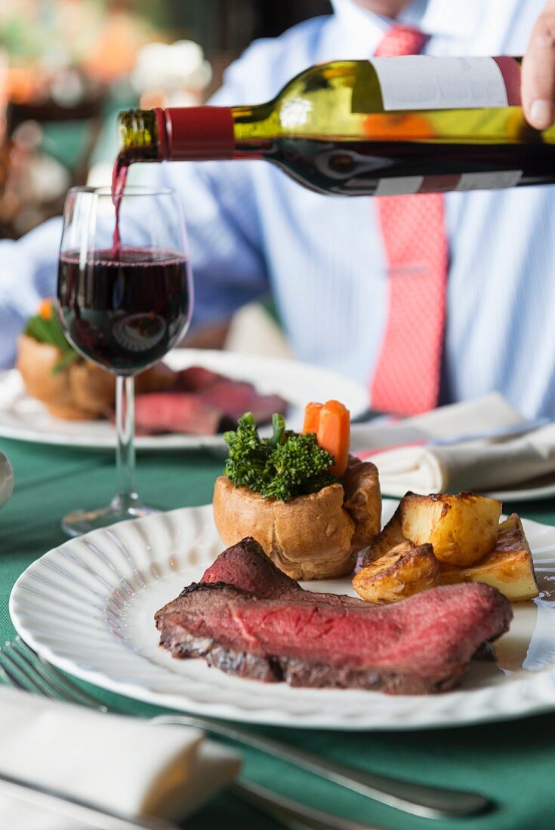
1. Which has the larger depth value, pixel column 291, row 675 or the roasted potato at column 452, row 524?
The roasted potato at column 452, row 524
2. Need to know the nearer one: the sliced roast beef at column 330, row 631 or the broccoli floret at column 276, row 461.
The sliced roast beef
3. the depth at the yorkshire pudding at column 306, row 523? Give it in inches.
28.8 in
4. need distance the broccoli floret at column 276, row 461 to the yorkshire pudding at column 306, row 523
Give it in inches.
1.4 in
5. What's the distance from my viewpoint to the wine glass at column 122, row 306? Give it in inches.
33.4 in
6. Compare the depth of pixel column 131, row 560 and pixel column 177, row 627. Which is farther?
Pixel column 131, row 560
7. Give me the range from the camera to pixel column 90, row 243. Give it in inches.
33.1 in
